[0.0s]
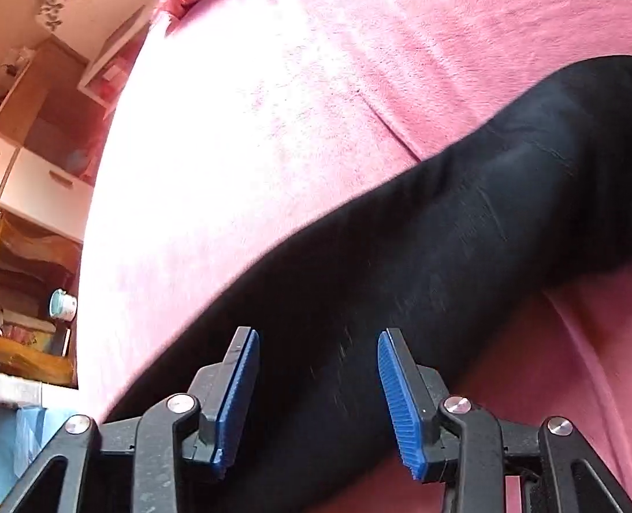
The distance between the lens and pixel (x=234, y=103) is 396 millimeters.
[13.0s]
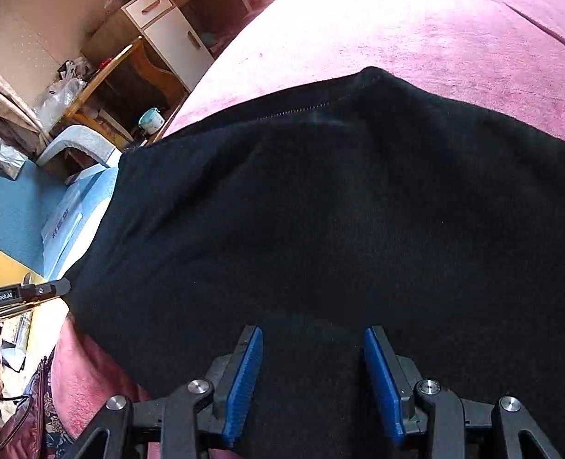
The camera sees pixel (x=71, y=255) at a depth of 608 millimeters.
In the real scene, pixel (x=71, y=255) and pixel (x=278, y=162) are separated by 724 millimeters, point to point.
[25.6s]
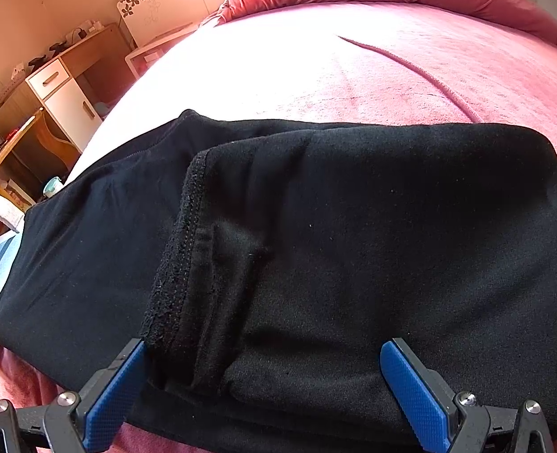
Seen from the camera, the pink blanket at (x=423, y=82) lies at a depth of 241 millimeters.
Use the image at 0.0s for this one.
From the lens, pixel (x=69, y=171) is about 1391 millimeters away.
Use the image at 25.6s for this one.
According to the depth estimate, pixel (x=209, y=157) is 152 millimeters from the camera.
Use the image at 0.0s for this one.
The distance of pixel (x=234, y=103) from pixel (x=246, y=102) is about 22 millimeters.
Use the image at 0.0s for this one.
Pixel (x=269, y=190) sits 313 millimeters from the camera.
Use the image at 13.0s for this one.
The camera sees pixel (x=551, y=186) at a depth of 94 millimeters.
